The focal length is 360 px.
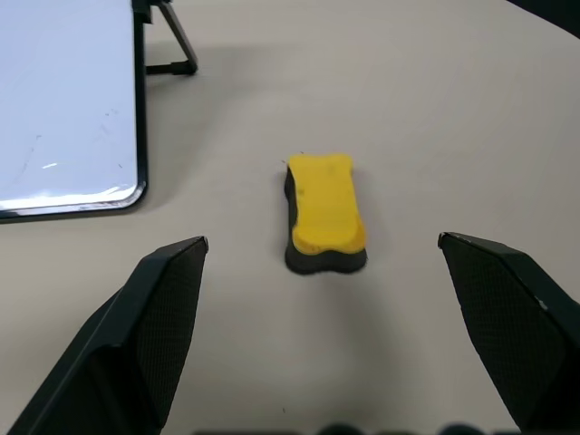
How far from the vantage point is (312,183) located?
0.586 feet

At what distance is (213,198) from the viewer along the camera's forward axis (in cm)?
19.6

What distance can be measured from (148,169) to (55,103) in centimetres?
6.0

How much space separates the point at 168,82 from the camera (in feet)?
0.81

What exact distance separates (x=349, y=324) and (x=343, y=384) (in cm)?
2.6

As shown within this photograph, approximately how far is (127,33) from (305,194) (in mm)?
134

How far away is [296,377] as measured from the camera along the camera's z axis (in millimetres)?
140

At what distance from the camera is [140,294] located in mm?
66

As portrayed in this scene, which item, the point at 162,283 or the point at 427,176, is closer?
the point at 162,283

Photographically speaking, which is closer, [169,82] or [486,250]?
[486,250]

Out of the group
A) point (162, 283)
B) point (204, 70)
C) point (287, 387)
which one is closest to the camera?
point (162, 283)

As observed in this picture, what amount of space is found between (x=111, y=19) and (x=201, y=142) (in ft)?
0.27

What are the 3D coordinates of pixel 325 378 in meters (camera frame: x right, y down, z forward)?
(0.016, 0.063, 0.140)

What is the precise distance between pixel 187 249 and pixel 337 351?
0.09 metres

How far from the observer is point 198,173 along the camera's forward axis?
0.668 feet

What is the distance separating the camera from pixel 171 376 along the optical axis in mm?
73

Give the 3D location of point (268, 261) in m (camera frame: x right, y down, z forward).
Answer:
(-0.008, 0.022, 0.177)

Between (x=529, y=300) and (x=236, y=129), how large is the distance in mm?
188

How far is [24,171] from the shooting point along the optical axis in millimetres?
183

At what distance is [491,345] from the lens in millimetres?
79

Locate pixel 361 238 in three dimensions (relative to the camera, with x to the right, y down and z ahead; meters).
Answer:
(0.034, 0.010, 0.161)

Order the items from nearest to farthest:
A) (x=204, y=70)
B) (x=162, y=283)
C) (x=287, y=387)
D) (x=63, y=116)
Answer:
(x=162, y=283)
(x=287, y=387)
(x=63, y=116)
(x=204, y=70)

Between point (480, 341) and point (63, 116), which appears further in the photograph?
point (63, 116)
